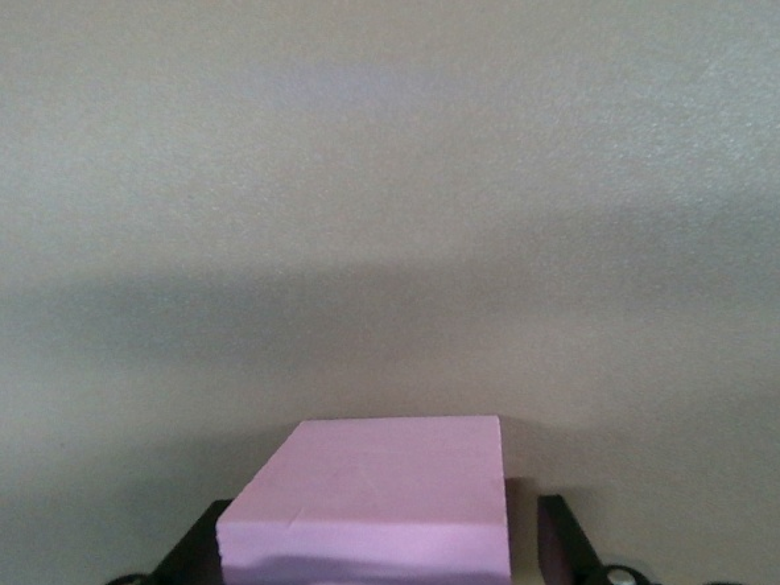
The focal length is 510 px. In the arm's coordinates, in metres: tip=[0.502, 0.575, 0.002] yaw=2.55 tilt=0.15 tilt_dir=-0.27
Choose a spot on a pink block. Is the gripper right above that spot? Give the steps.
Pink block: at (367, 528)
Where the gripper would land: (392, 503)
Error right in the image ~ 0.007 m (measured parallel to the ground, though from here the point appears left of the landing spot)
Error up in the image ~ 0.026 m (measured parallel to the ground, though from here the point appears below the landing spot)
Image right, in the arm's axes = (cos(yaw), sin(yaw)) = (cos(2.55), sin(2.55)) = (-0.830, 0.558)
Image up, in the arm's axes = (-sin(yaw), cos(yaw)) = (-0.558, -0.830)
Move = error right * image right + error up * image up = 0.007 * (-0.830, 0.558) + 0.026 * (-0.558, -0.830) = (-0.020, -0.018) m
Target = tip + move = (0.502, 0.575) + (-0.020, -0.018) = (0.482, 0.557) m
Length of the move = sqrt((-0.020)**2 + (-0.018)**2) = 0.027 m
Lined up (within 0.02 m)? 0.027 >= 0.02, so no
